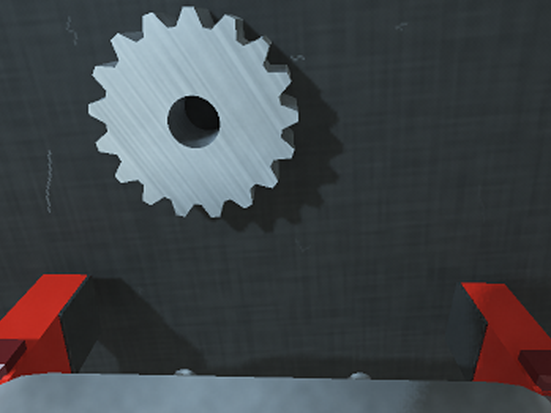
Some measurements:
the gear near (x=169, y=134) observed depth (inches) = 4
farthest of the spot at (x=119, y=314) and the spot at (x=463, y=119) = spot at (x=119, y=314)
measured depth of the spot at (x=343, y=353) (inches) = 6
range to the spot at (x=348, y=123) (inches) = 5
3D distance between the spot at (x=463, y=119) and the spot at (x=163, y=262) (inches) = 4
